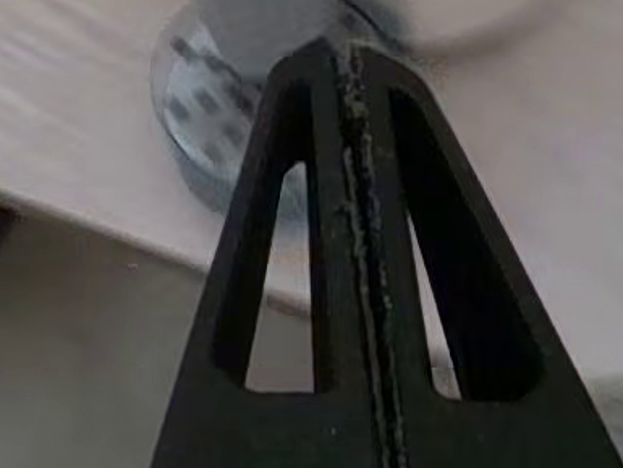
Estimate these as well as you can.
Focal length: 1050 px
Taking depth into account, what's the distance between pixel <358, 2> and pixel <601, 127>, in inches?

5.5in or so.

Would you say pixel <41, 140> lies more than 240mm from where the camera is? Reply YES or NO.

YES

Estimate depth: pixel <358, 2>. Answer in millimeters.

It's about 528mm away.

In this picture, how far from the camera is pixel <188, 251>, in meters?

It's roughly 0.524m from the lens.

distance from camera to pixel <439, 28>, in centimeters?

Around 53.8cm.

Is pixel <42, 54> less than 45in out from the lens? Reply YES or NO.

YES

